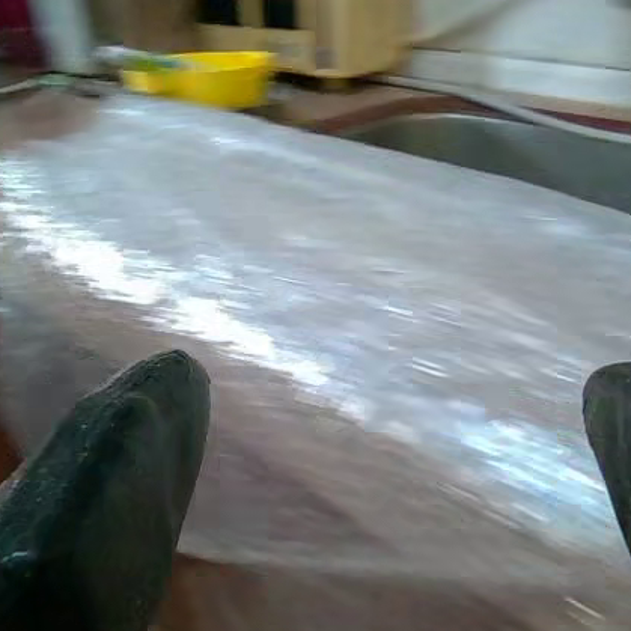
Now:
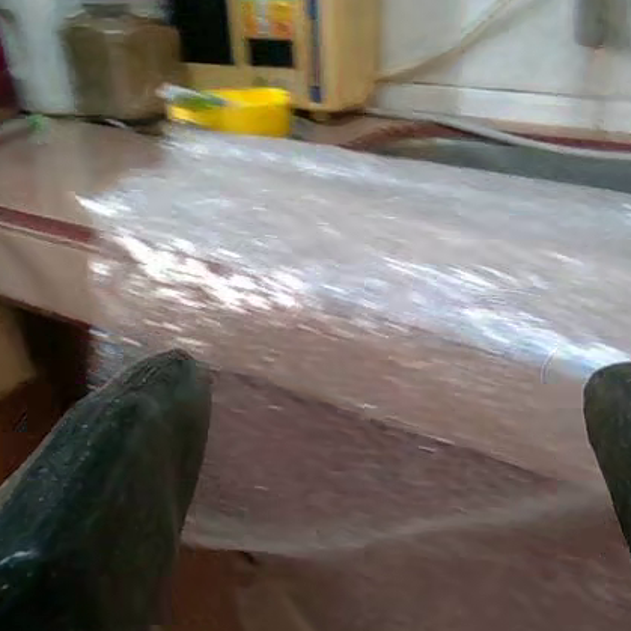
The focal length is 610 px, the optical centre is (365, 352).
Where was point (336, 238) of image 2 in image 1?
[179, 226]
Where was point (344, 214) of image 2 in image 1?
[209, 198]
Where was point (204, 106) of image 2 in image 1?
[157, 69]
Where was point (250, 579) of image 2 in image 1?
[189, 566]
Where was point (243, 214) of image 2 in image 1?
[113, 191]
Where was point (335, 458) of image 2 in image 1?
hidden
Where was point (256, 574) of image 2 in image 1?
[193, 563]
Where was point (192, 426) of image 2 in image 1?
on the gripper
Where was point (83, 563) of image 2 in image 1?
on the gripper
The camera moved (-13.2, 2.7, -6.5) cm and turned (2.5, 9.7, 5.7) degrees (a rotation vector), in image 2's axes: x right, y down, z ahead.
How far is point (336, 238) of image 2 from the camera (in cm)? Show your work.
In image 1: (179, 226)
Lens distortion: small
Without the rotation = (179, 226) rotated by (-2.5, -9.7, -5.7) degrees = (49, 271)
Shift in x = 49 - 336 = -287 px
Pixels from centre = 49 - 365 = -316 px
Depth = (focal length · move right - pixels from centre · move ahead) / shift = (610 · (-13.2) - (-316) · (-6.5)) / (-287) = (-8052 - 2054) / (-287) = -10106 / (-287) = 35.2 cm
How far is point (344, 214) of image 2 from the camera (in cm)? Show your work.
In image 1: (209, 198)
Lens distortion: small
Without the rotation = (209, 198) rotated by (-2.5, -9.7, -5.7) degrees = (81, 240)
Shift in x = 81 - 344 = -263 px
Pixels from centre = 81 - 365 = -284 px
Depth = (focal length · move right - pixels from centre · move ahead) / shift = (610 · (-13.2) - (-284) · (-6.5)) / (-263) = (-8052 - 1846) / (-263) = -9898 / (-263) = 37.6 cm
